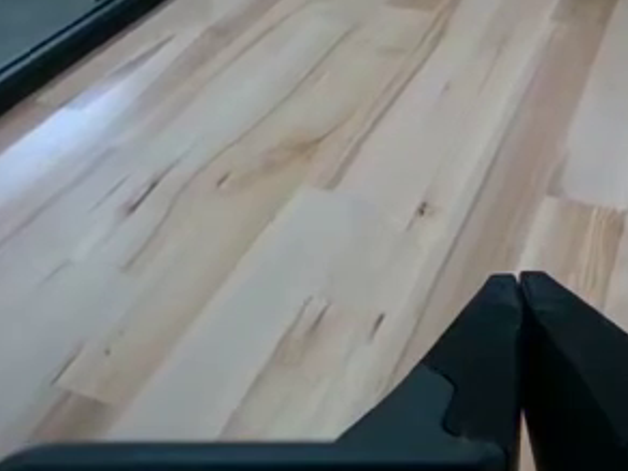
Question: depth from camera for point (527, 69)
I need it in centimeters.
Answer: 44.6

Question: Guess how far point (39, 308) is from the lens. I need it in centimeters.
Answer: 36.5

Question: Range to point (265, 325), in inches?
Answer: 13.0

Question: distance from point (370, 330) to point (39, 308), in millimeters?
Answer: 161

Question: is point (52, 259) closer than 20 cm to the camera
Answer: No.

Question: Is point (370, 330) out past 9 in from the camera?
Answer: Yes.

